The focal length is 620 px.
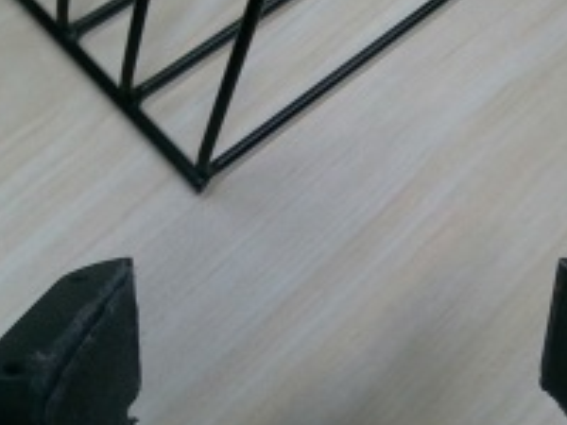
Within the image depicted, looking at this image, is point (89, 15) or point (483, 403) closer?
point (483, 403)

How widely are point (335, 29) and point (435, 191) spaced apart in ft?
0.198

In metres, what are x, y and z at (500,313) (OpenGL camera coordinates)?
(0.054, -0.025, -0.151)

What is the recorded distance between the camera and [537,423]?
0.456 ft

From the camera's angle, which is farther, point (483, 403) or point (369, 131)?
point (369, 131)

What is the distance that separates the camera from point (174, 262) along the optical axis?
15.7 centimetres

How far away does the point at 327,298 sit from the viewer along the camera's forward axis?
0.500 feet

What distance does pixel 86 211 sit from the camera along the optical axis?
163 millimetres

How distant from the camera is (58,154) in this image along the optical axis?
170 mm

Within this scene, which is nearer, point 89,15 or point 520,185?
point 520,185

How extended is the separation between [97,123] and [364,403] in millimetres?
105

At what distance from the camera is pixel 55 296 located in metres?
0.082

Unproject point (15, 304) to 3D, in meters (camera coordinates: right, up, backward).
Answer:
(-0.066, -0.023, -0.151)

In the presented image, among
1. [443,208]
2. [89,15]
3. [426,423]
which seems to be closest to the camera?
[426,423]

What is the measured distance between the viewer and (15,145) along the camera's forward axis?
0.171 meters

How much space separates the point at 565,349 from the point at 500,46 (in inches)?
4.75

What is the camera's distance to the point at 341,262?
15.7 cm

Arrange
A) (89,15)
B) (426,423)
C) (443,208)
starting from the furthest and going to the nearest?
(89,15), (443,208), (426,423)

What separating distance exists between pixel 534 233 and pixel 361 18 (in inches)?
3.28

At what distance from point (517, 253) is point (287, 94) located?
77 millimetres

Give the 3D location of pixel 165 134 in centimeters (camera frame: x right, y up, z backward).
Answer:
(-3.2, 2.1, -17.1)

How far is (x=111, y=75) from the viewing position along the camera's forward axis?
182mm

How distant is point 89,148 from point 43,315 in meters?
0.102
